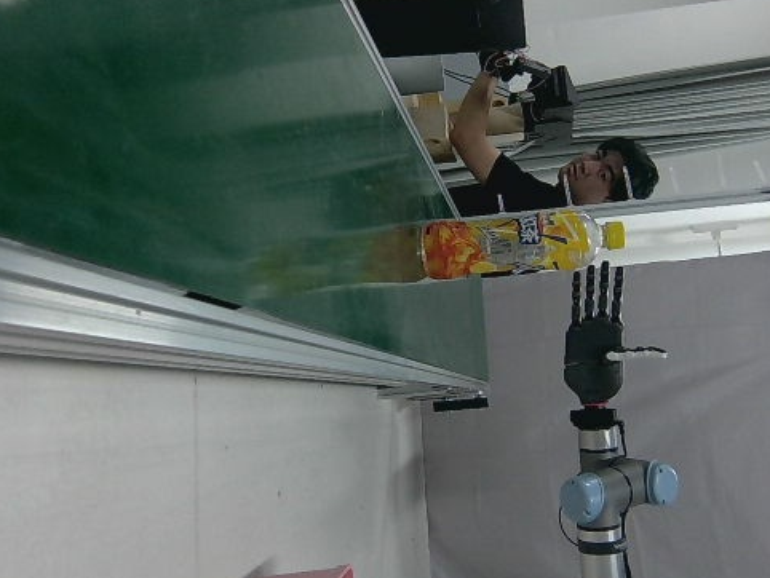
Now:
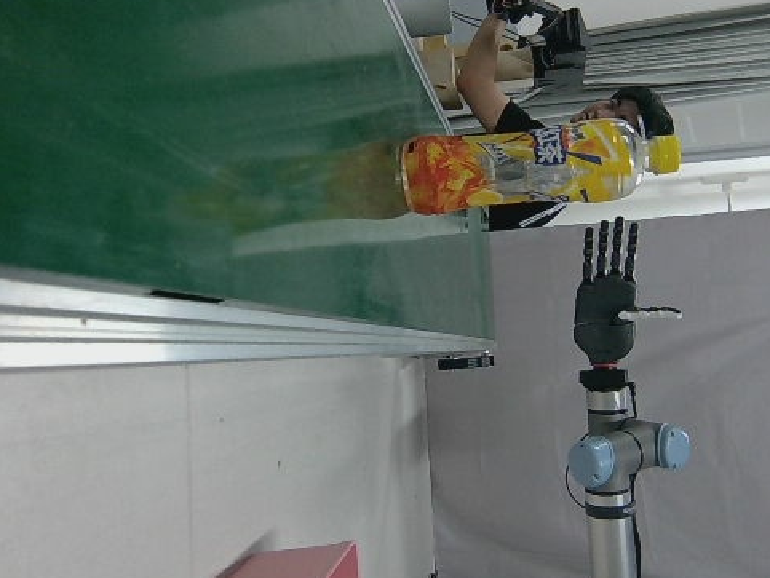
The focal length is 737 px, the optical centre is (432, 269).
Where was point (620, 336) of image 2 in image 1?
[608, 375]
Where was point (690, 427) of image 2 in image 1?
[679, 464]
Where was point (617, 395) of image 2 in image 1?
[607, 433]
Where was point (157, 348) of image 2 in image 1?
[187, 339]
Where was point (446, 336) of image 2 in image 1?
[444, 371]
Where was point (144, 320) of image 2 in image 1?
[177, 315]
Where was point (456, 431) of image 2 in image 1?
[452, 475]
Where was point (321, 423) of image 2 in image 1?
[320, 459]
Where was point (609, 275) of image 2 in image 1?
[596, 317]
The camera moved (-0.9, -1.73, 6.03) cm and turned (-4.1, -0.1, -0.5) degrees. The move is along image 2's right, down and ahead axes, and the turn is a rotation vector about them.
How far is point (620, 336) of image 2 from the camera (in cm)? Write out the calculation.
In image 1: (608, 375)
Lens distortion: small
Without the rotation = (608, 375) rotated by (4.1, 0.1, 0.5) degrees = (607, 323)
Parallax in x = 607 - 620 = -13 px
Pixels from centre = 607 - 432 = 175 px
Depth = (focal length · move right - pixels from centre · move ahead) / parallax = (737 · (-0.9) - 175 · 6.03) / (-13) = (-663.3 - 1055.25) / (-13) = -1718.55 / (-13) = 132.2 cm
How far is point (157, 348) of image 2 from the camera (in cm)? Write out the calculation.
In image 1: (187, 339)
Lens distortion: small
Without the rotation = (187, 339) rotated by (4.1, 0.1, 0.5) degrees = (189, 284)
Parallax in y = 284 - 348 = -64 px
Pixels from centre = 284 - 269 = 15 px
Depth = (focal length · move down - pixels from centre · move ahead) / parallax = (737 · (-1.73) - 15 · 6.03) / (-64) = (-1275.01 - 90.45) / (-64) = -1365.46 / (-64) = 21.3 cm
